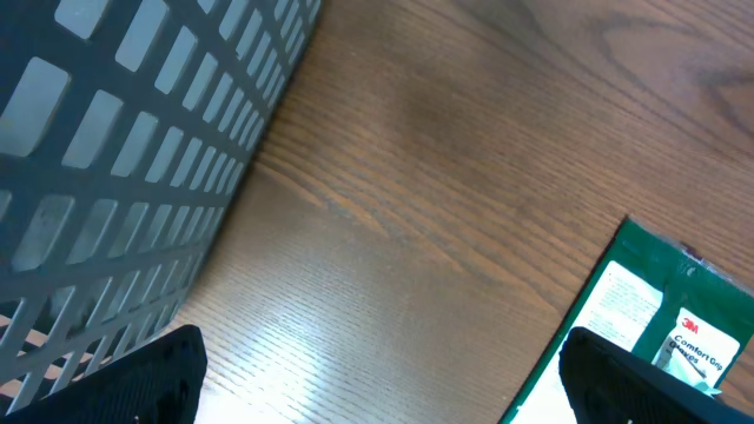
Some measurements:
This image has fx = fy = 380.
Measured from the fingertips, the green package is 12.9 in away.
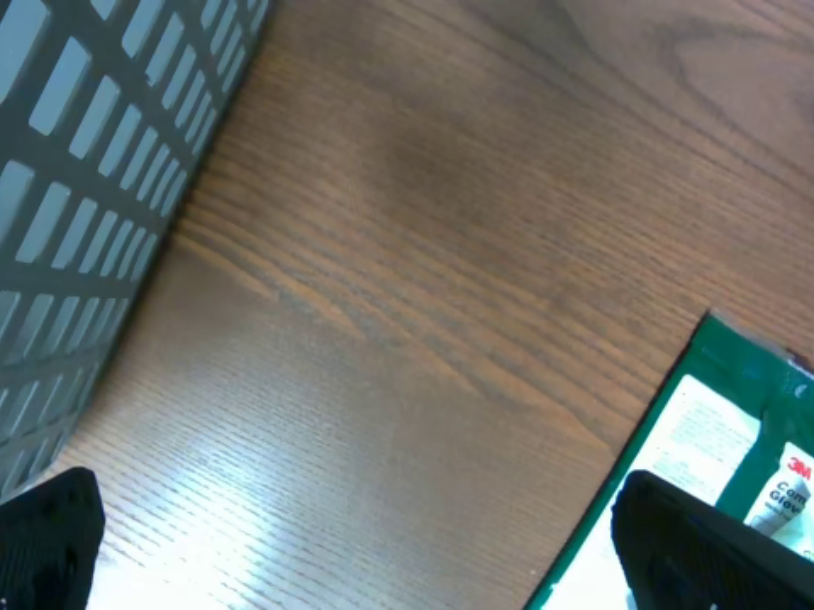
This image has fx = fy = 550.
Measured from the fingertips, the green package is 13.2 in away.
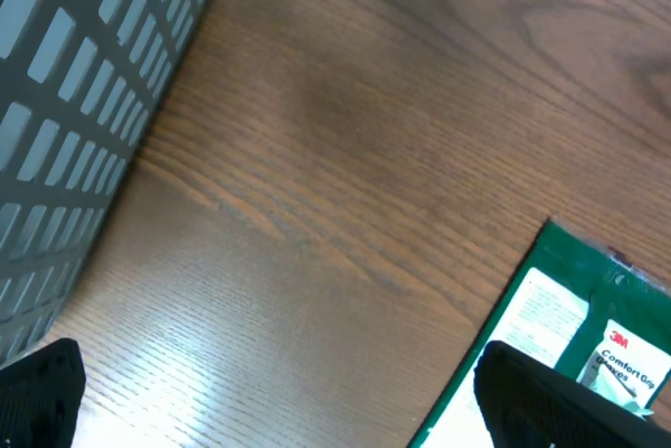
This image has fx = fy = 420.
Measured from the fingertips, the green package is 13.1 in away.
